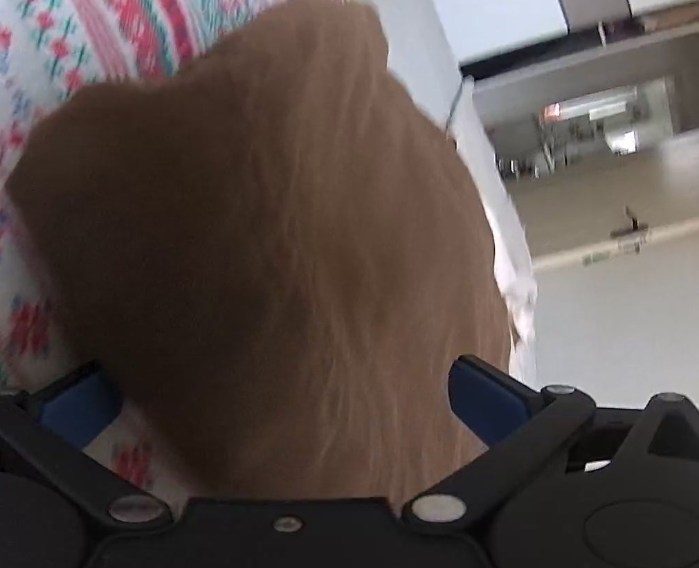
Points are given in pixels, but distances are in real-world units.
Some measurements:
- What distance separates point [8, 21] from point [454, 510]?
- 0.6 ft
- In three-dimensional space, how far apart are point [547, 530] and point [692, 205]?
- 8.4 ft
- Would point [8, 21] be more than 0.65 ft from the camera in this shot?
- no
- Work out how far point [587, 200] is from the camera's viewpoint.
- 8.0 ft
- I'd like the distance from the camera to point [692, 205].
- 6.6 ft
